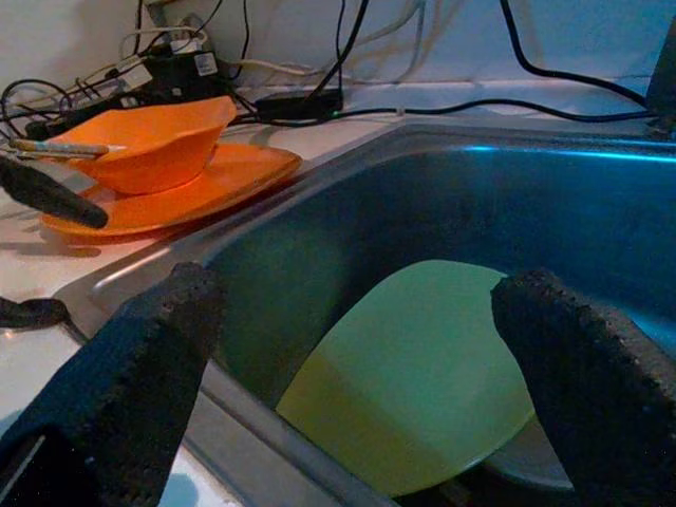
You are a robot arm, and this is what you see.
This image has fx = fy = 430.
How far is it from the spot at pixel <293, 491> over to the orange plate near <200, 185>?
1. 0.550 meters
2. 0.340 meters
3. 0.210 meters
2
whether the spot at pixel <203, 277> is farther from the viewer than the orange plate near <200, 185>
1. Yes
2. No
2
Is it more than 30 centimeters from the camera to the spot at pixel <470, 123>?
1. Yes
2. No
1
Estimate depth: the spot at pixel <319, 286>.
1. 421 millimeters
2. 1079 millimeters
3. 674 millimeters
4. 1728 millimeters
1
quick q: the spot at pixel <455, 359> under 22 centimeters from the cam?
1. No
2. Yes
1
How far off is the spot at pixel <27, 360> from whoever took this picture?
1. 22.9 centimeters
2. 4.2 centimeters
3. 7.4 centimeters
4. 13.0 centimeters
1
